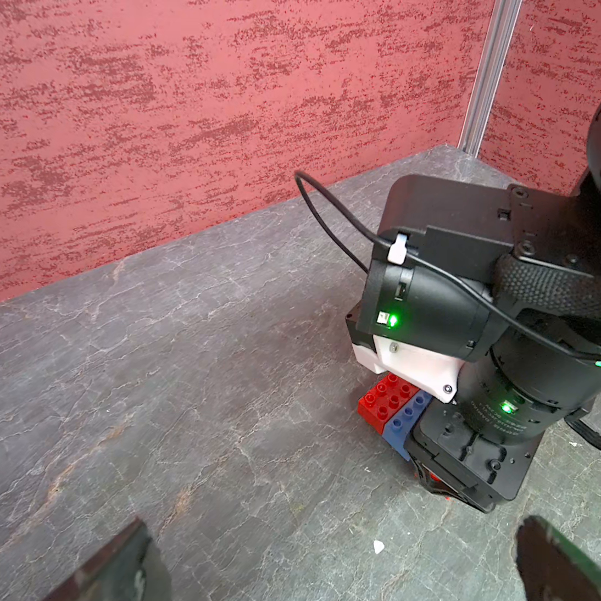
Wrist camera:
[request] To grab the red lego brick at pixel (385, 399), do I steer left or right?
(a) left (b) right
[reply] (b) right
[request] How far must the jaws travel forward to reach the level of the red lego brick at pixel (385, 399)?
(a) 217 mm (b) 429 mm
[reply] (a) 217 mm
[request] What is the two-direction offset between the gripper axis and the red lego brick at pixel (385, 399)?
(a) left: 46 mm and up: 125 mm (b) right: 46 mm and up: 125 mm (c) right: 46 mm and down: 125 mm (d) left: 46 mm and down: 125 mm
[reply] (c) right: 46 mm and down: 125 mm
